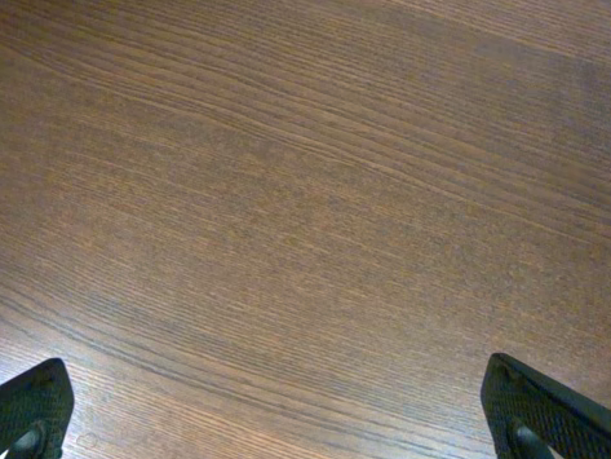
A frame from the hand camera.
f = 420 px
Operator: Estimate how far the spot at (284, 95) lies from the spot at (324, 170) in the physical scene. In cm, please. Use a full sentence.
Robot: Going straight from the spot at (324, 170) to the spot at (284, 95) covers 5.4 centimetres.
Operator: Can you estimate how far the spot at (150, 114) is from the spot at (119, 78)? In cm, please. Use a full sentence.
Robot: The spot at (119, 78) and the spot at (150, 114) are 3.2 centimetres apart.
Operator: Find the real distance, not the image one, between the spot at (31, 260) and the spot at (433, 20). In cm, please. Reply in plain English.
Robot: Straight-line distance, the spot at (31, 260) to the spot at (433, 20): 30.1 centimetres.
Operator: I need to know if the spot at (284, 95) is closer than 60 centimetres to the camera.
Robot: Yep
Operator: camera to the spot at (433, 20) distance pls
In cm, please. Use a full sentence.
Robot: The spot at (433, 20) is at a depth of 26.6 centimetres.
